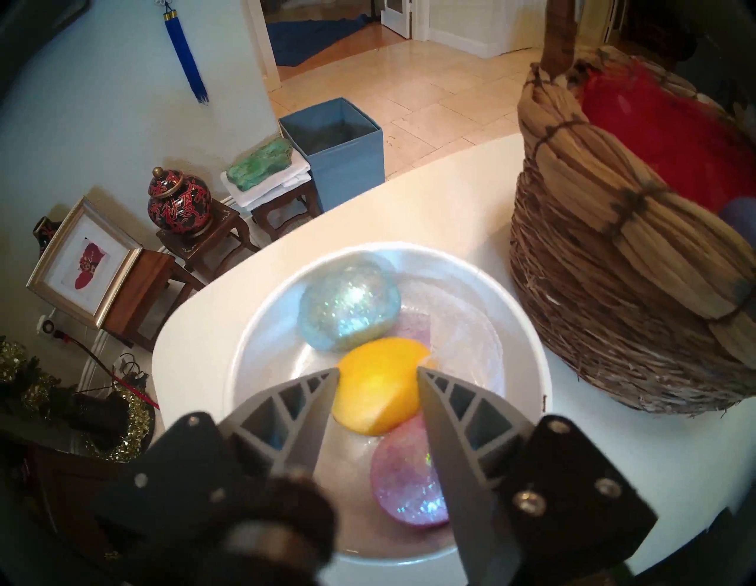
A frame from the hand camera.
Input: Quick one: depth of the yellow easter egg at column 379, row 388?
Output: Maybe 0.114 metres.
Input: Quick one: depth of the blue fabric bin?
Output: Maybe 1.076 metres.
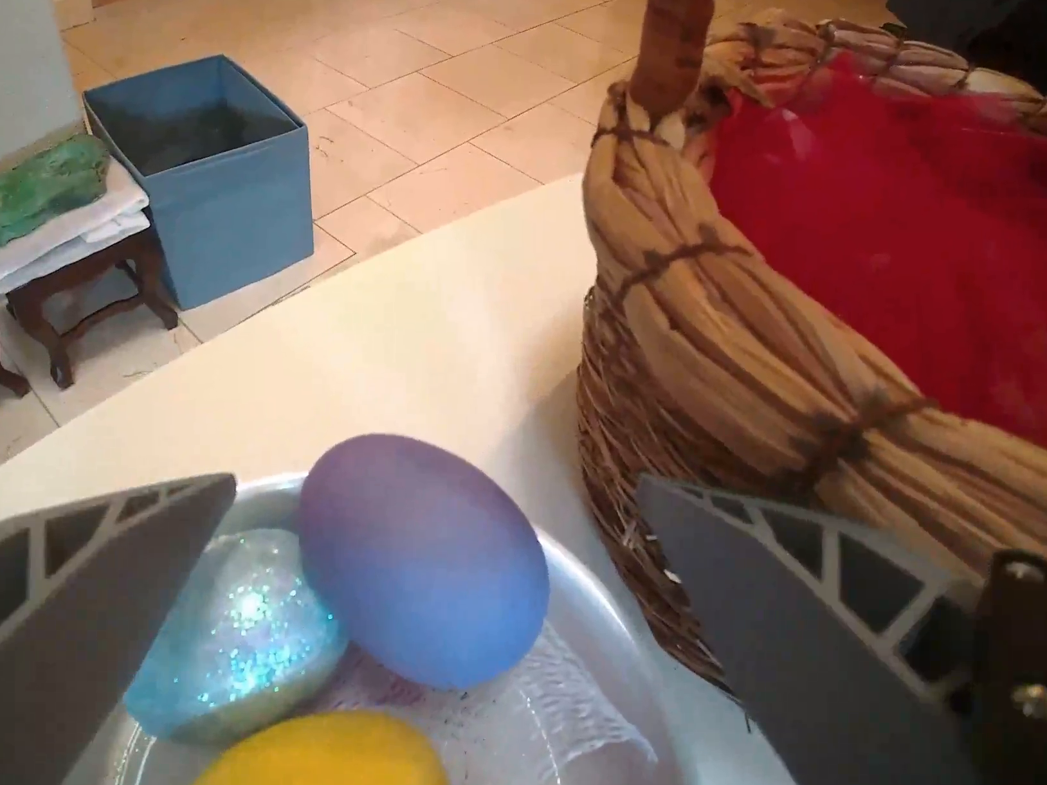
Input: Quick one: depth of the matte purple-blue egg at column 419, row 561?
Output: Maybe 0.105 metres.
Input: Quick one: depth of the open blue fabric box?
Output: Maybe 1.081 metres.
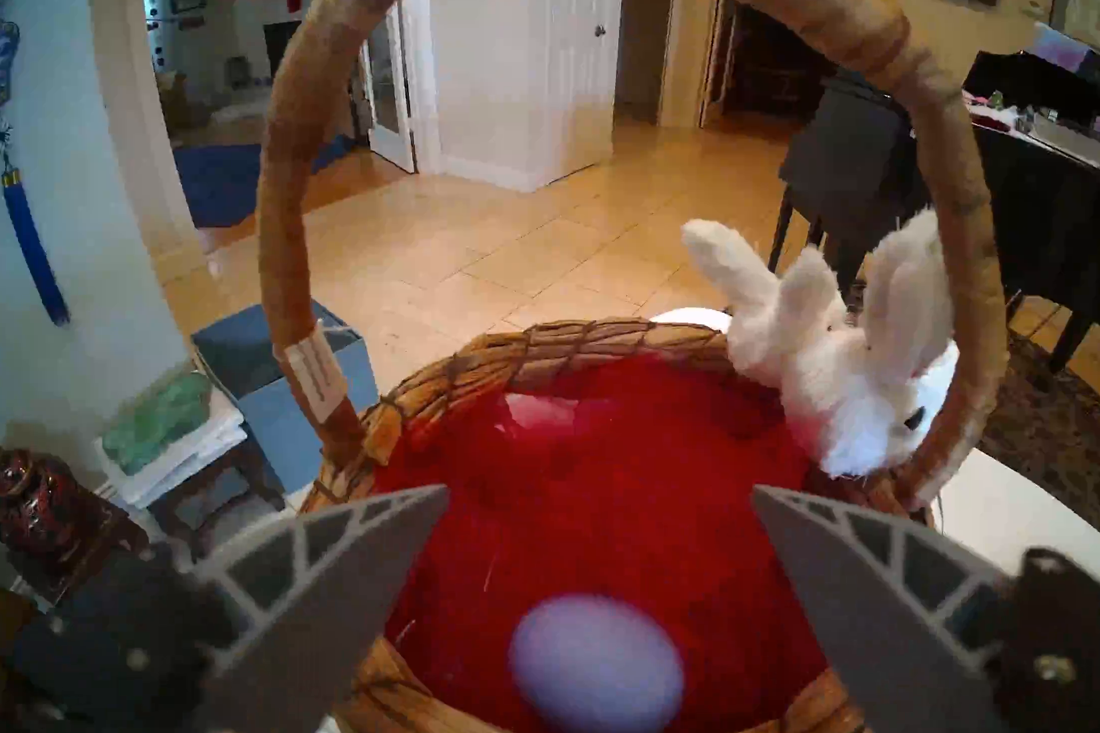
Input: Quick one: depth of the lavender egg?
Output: Maybe 0.121 metres.
